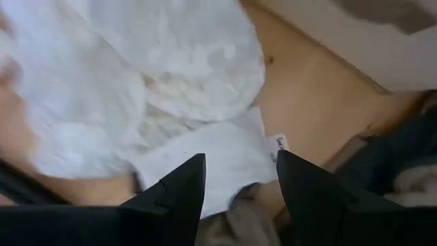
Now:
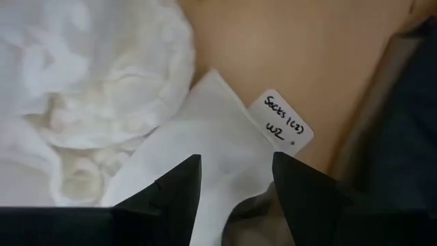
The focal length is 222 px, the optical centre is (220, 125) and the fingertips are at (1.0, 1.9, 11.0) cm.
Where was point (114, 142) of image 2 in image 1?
[188, 117]
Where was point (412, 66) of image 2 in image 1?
[359, 154]
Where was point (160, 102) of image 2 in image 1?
[229, 108]
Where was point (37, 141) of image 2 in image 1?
[139, 93]
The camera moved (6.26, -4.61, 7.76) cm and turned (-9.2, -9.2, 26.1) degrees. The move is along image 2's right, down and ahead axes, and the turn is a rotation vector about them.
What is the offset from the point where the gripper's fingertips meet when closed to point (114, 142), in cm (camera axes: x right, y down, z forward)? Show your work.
Match in image 1: (188, 117)
Lens distortion: small
Corrected for the turn = (188, 117) rotated by (9.2, 9.2, -26.1) degrees = (214, 89)
Disparity in x = 214 − 114 = 100 px
Pixels from centre = 214 − 220 = -6 px
Depth = (focal length × move right − pixels from centre × move ahead) / disparity = (222 × 6.26 − (-6) × 7.76) / 100 = (1389.72 − (-46.56)) / 100 = 1436.28 / 100 = 14.4 cm
Right of the camera = (x − centre x) × depth / focal length = (114 − 220) × 14.4 / 222 = -6.9 cm
Down from the camera = (y − centre y) × depth / focal length = (142 − 125) × 14.4 / 222 = 1.1 cm
Offset = (right, down, depth) − fingertips = (-6.9, 1.1, 14.4) − (1.0, 1.9, 11.0) = (-7.9, -0.8, 3.4) cm
Would the fingertips close on that exact spot? no
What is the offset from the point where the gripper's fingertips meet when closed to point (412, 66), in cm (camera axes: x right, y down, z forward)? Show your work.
Match in image 1: (359, 154)
Lens distortion: small
Corrected for the turn = (359, 154) rotated by (9.2, 9.2, -26.1) degrees = (406, 39)
Disparity in y = 39 − 66 = -27 px
Pixels from centre = 39 − 125 = -86 px
Depth = (focal length × move down − pixels from centre × move ahead) / disparity = (222 × (-4.61) − (-86) × 7.76) / (-27) = (-1023.42 − (-667.36)) / (-27) = -356.06 / (-27) = 13.2 cm
Right of the camera ≈ 11.6 cm
Down from the camera ≈ -3.5 cm
Offset = (right, down, depth) − fingertips = (11.6, -3.5, 13.2) − (1.0, 1.9, 11.0) = (10.6, -5.4, 2.2) cm
Would the fingertips close on that exact spot? no
